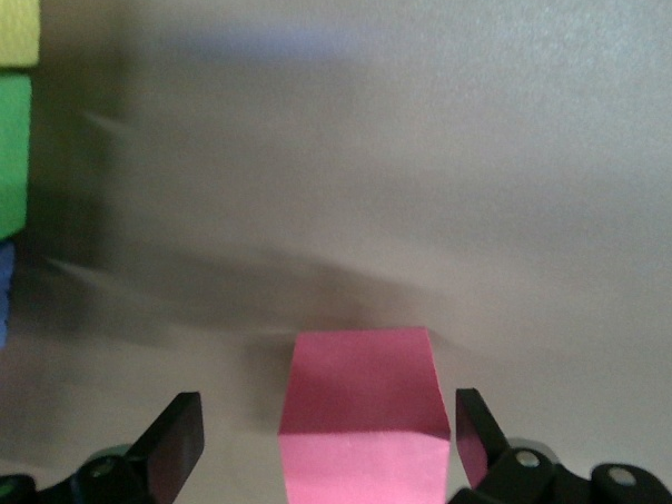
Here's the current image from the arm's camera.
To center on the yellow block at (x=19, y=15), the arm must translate left.
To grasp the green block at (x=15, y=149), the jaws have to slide left.
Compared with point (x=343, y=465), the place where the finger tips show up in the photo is higher.
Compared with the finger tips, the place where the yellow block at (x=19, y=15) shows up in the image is higher.
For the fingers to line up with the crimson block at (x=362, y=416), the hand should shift 1.2 centimeters right.
